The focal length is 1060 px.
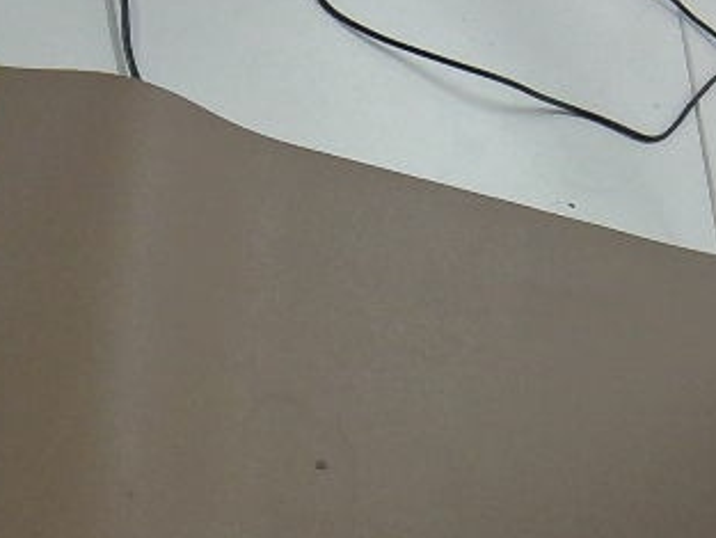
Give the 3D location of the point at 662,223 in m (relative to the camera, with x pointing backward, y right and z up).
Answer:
(-0.595, 0.168, 0.025)

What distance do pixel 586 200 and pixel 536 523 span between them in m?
0.270

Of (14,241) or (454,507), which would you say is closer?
(14,241)

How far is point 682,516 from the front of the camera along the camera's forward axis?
37.2 centimetres

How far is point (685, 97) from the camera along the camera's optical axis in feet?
2.146

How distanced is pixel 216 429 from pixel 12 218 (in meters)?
0.087

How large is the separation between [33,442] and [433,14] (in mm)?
381

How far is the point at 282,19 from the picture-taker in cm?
54.7

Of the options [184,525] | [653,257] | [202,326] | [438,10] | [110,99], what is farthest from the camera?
[438,10]

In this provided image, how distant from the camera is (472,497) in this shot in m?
0.339

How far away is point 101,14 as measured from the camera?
0.501 m

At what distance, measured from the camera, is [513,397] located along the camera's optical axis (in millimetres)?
365

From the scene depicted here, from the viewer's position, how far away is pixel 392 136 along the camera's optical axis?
21.31 inches

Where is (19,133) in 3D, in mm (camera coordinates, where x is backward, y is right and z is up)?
(-330, -105, 42)

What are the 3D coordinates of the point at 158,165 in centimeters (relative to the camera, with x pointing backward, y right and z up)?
(-34.6, -6.4, 3.3)

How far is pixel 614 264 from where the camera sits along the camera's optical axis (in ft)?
1.357

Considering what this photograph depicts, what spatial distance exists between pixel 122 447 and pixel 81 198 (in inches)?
3.19

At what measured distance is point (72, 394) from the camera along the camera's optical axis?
0.299 meters

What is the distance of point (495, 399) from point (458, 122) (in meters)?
0.237

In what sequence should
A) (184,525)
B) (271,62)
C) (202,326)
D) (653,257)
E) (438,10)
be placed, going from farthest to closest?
(438,10) > (271,62) > (653,257) > (202,326) > (184,525)

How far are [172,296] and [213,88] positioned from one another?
20.4cm

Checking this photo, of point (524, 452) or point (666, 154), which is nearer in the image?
point (524, 452)

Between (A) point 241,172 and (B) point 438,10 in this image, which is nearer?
(A) point 241,172
